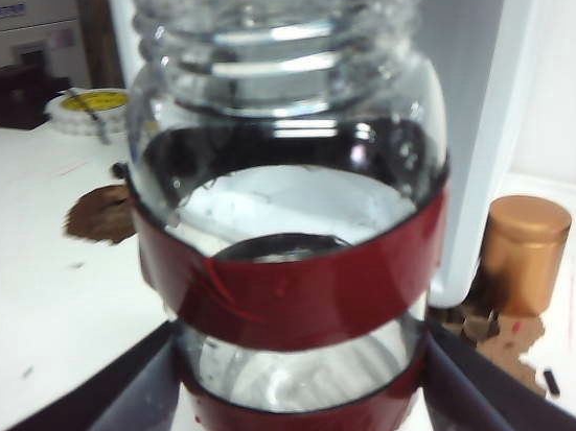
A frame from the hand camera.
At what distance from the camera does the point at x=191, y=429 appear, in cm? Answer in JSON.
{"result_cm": 23.8}
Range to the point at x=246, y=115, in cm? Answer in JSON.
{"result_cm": 7.5}
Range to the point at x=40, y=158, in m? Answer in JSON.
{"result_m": 0.523}
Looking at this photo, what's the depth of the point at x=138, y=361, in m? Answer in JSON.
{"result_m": 0.085}
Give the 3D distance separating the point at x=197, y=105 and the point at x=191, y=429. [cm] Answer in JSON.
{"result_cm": 20.4}
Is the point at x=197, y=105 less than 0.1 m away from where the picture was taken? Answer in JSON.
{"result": true}
